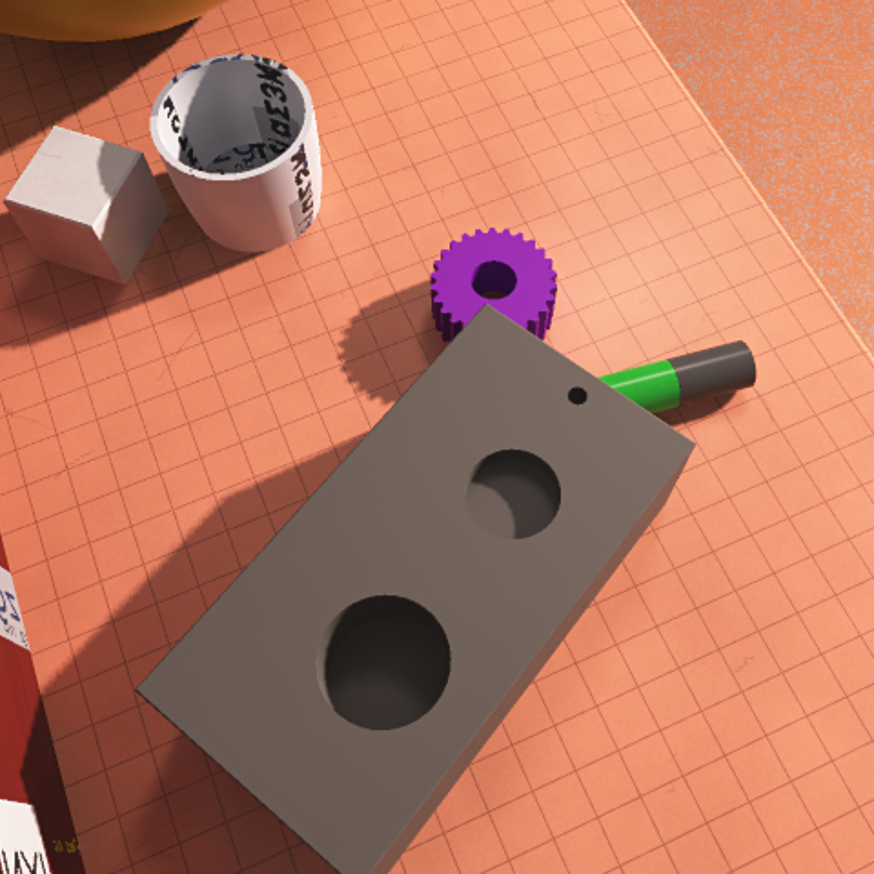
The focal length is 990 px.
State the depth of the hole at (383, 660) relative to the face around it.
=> 2.1 centimeters.
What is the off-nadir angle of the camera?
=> 24°.
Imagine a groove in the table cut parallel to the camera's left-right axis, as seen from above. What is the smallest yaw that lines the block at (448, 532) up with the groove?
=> 51°.
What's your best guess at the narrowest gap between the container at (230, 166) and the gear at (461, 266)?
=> 4.6 centimeters.
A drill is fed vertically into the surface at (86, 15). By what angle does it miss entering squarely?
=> 65°.
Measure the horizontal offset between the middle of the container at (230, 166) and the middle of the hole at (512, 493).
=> 14.3 centimeters.
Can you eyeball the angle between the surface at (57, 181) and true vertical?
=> 90°.
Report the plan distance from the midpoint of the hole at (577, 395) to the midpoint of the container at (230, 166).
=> 13.4 centimeters.
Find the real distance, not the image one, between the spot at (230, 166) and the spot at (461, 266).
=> 9.0 centimeters.
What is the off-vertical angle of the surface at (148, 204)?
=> 0°.
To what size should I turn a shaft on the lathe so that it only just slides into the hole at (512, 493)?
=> 2.3 centimeters.
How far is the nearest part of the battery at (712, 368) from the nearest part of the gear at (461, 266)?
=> 1.9 centimeters.
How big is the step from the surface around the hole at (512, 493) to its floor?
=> 0.6 centimeters.
